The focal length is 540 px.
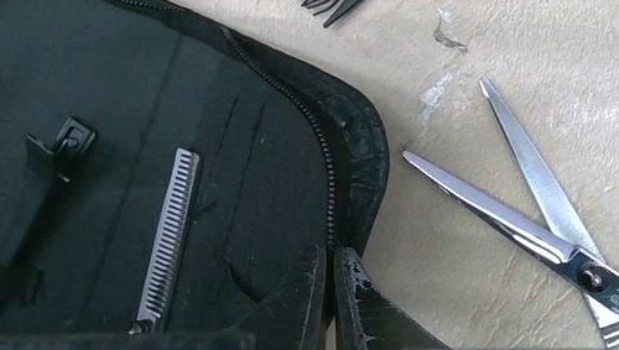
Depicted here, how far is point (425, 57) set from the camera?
0.181 m

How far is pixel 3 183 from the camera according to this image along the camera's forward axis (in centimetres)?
21.7

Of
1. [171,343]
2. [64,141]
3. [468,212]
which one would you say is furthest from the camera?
[64,141]

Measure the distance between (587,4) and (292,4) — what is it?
0.099m

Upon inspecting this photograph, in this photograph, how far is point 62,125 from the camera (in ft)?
0.676

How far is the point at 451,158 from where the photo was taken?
18.1cm

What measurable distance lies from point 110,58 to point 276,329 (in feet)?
0.478

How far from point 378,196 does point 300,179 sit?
2.5 centimetres

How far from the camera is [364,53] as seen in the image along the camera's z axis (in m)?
0.188

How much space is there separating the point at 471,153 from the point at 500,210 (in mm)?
21

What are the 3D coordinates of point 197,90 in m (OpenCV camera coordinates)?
(-0.038, -0.029, 0.186)

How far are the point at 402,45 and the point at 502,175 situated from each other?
55mm

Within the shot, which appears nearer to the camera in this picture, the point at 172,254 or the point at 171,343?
the point at 171,343

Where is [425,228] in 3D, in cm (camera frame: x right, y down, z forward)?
(4.0, 1.9, 18.5)

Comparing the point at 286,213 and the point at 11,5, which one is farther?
the point at 11,5

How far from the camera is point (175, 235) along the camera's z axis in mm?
189

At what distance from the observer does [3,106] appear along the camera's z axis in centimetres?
21.6

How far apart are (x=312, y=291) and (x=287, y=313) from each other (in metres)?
0.013

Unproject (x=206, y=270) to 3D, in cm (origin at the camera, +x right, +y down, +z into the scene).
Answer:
(-3.5, 3.2, 18.5)

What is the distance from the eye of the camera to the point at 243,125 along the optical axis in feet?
0.582

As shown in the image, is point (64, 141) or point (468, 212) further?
point (64, 141)

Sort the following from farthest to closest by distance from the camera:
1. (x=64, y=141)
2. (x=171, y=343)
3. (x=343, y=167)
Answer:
1. (x=64, y=141)
2. (x=343, y=167)
3. (x=171, y=343)

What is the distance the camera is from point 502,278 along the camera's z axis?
0.585 ft
